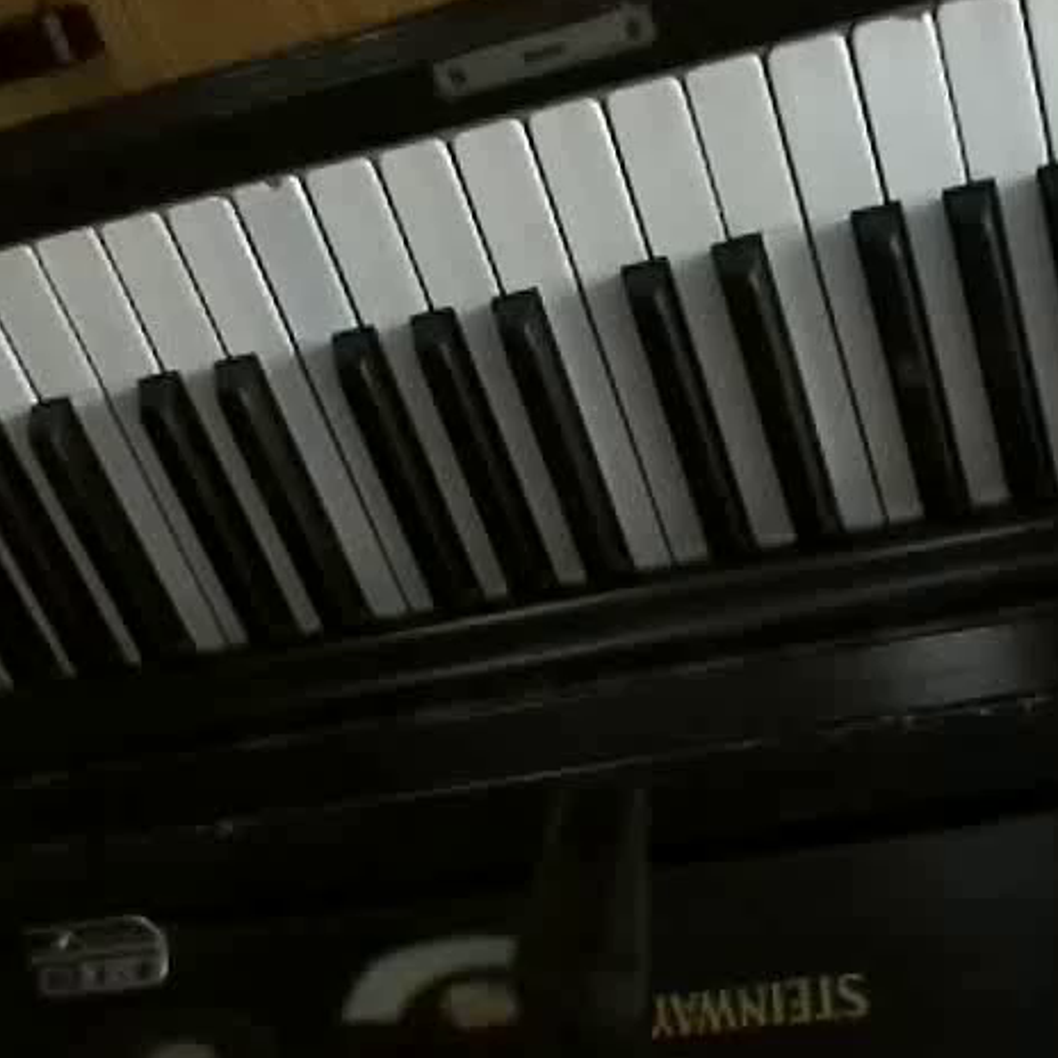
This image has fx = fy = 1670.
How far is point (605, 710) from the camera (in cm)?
49.8
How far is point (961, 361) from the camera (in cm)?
49.0
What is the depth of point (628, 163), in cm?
47.3
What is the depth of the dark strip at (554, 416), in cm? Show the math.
Real size ~ 9.7 cm
Endpoints: (510, 292), (613, 580)
Apparent size = sqrt((613 - 510)**2 + (580 - 292)**2) = 306 px
Distance = focal length * real size / apparent size = 1670 * 9.7 / 306 = 52.9 cm
